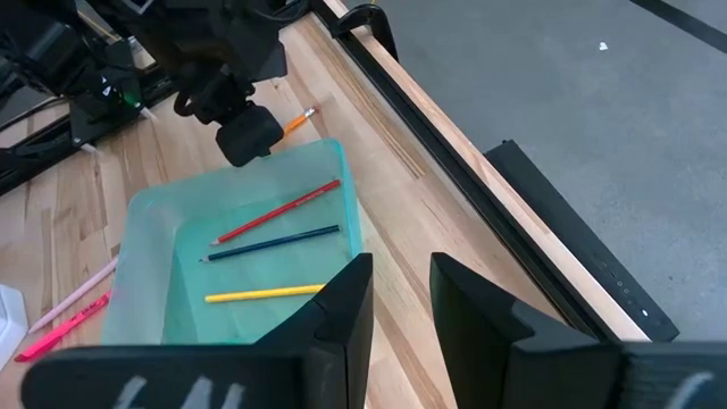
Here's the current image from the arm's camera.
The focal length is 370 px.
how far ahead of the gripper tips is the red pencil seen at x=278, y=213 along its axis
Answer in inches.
12.3 inches

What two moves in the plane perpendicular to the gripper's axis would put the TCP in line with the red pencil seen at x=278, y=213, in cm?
12.1 centimeters left and 10.7 centimeters down

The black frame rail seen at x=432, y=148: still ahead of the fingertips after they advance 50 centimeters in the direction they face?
no

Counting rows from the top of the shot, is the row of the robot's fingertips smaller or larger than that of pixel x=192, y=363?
smaller

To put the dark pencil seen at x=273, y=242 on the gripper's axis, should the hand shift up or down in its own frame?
down

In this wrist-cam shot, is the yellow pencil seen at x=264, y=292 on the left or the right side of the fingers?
left

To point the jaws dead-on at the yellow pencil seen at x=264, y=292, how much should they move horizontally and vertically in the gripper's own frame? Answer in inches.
5.0 inches left and 6.7 inches down

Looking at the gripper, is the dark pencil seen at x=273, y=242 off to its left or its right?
left

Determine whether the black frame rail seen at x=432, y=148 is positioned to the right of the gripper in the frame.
yes

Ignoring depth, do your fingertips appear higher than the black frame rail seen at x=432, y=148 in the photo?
no

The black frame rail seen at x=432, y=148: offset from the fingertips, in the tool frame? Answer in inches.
2.3 inches right, 1.2 inches down and 12.7 inches forward

